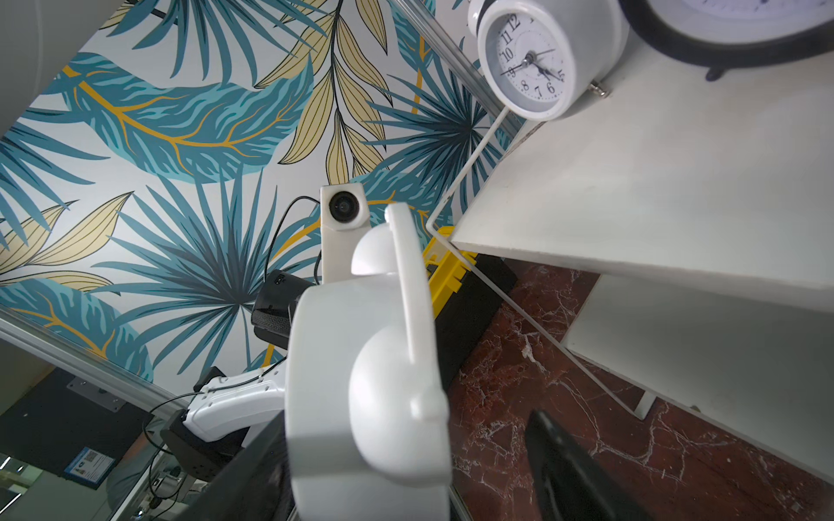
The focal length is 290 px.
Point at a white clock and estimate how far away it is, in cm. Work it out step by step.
Pixel: (545, 51)
Edges: (480, 60), (617, 60)
Span in the image = 617 - 480 = 137 px
Physical span ≈ 8.9 cm
Distance = focal length · physical span / span in the image = 290 · 8.9 / 137 = 18.8 cm
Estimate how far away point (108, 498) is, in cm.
66.1
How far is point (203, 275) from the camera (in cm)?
63.7
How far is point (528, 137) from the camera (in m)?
0.25
